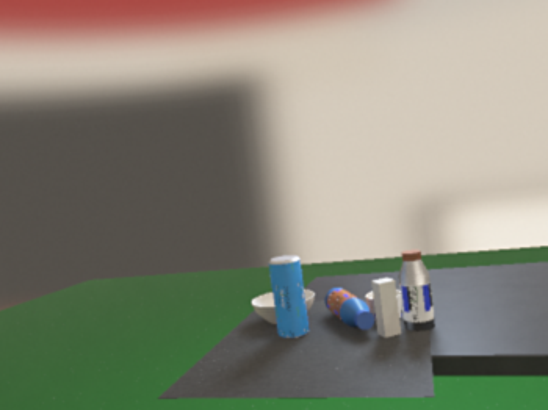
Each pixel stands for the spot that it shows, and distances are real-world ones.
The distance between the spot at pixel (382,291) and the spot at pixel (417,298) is 58 mm.
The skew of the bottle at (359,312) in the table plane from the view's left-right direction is 80°.
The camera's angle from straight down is 87°.
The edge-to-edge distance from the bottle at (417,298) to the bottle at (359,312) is 49 mm.
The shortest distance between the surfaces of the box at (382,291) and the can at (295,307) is 118 mm.
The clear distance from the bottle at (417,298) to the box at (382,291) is 18 mm.
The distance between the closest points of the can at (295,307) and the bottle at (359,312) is 55 mm.
